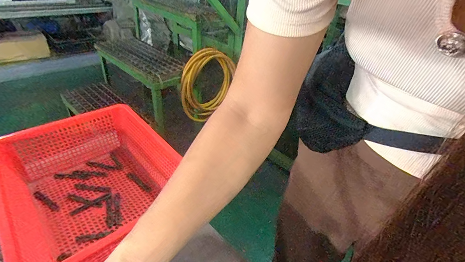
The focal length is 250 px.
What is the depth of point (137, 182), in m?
0.489
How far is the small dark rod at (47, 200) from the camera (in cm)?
43.6
